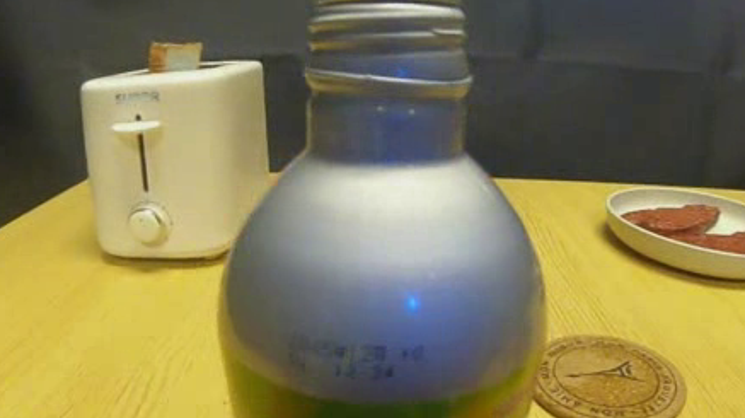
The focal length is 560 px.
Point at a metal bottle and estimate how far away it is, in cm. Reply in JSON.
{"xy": [379, 318], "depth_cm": 8.3}
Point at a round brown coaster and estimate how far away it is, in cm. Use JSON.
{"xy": [606, 386], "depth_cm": 25.6}
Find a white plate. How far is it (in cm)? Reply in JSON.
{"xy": [689, 258], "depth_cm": 37.5}
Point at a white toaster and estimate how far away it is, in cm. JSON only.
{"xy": [174, 121], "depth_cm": 34.7}
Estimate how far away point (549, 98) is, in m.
0.709
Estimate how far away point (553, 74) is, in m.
0.696
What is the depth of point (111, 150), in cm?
34.4
